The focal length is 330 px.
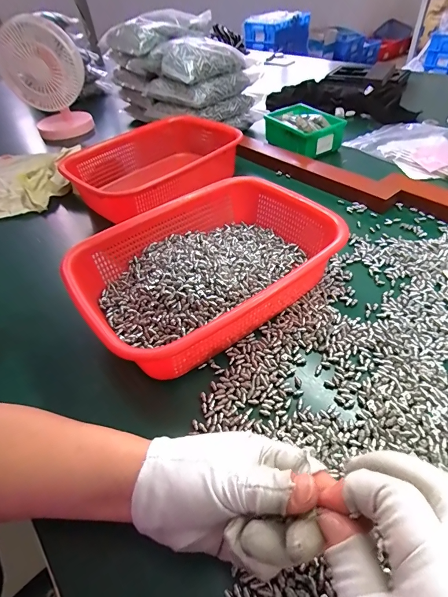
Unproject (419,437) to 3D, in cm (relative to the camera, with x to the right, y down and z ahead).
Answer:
(15.5, 11.1, 26.6)

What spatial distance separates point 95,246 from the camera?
0.392 meters

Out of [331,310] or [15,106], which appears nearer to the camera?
[331,310]

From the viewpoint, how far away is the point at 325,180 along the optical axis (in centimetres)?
60.3

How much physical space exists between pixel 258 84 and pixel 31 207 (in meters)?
1.008

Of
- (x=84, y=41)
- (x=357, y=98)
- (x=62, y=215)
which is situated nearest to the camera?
(x=62, y=215)

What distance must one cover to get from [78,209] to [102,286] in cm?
27.0

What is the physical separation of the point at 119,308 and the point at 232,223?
0.687 ft

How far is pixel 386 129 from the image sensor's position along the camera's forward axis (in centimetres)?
70.3

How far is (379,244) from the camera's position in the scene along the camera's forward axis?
0.448m

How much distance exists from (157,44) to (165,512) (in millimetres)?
820

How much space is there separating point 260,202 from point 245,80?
42.6cm

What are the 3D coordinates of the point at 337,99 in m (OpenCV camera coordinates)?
(0.269, -0.470, 0.792)

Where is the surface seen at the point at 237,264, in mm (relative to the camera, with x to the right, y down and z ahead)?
(16, -41, 397)

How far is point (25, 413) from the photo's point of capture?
268 millimetres

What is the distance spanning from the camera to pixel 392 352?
33.0 cm

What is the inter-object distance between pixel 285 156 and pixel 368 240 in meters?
0.313

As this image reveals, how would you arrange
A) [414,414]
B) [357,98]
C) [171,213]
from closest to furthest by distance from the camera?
1. [414,414]
2. [171,213]
3. [357,98]

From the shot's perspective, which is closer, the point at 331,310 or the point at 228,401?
the point at 228,401

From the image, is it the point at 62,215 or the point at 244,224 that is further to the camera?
the point at 62,215

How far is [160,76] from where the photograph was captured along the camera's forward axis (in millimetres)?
723

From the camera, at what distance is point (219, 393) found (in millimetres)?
316

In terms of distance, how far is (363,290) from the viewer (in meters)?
0.395
